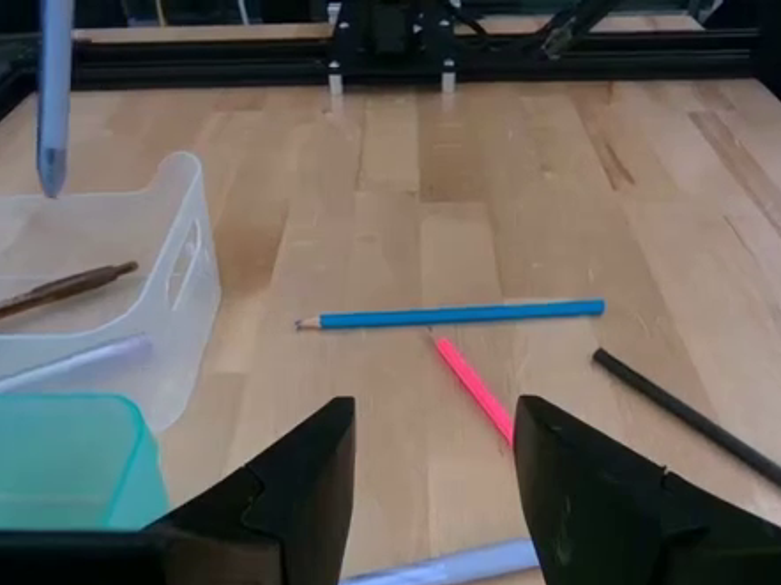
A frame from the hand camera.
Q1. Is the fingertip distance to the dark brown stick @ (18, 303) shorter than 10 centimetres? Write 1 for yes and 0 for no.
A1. 0

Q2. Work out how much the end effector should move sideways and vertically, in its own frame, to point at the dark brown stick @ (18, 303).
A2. 22.5 centimetres to the left / 4.6 centimetres down

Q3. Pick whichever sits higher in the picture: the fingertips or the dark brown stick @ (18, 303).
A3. the dark brown stick @ (18, 303)

